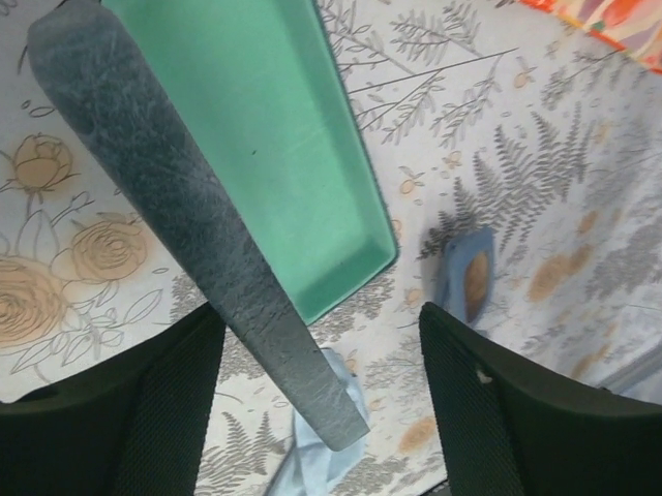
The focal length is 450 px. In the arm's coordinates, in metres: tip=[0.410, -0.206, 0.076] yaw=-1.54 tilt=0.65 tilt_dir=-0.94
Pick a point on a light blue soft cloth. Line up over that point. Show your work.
Light blue soft cloth: pixel (317, 467)
Where the gripper would land: (247, 233)
Error right in the picture ≈ 0.029 m
Error up in the picture ≈ -0.180 m
Picture right, in the arm's axes = (cos(yaw), sin(yaw)) = (cos(-1.54), sin(-1.54)) = (0.031, -1.000)
Picture up, in the arm's axes = (-sin(yaw), cos(yaw)) = (1.000, 0.031)
Move = error right × picture right + error up × picture up = 0.029 × (0.031, -1.000) + (-0.180) × (1.000, 0.031) = (-0.179, -0.035) m
Goal = tip + move = (0.410, -0.206) + (-0.179, -0.035) = (0.231, -0.241) m
Length of the move = √((-0.179)² + (-0.035)²) = 0.182 m
Lined up before the move (within 0.02 m)? 0.182 ≥ 0.02, so no
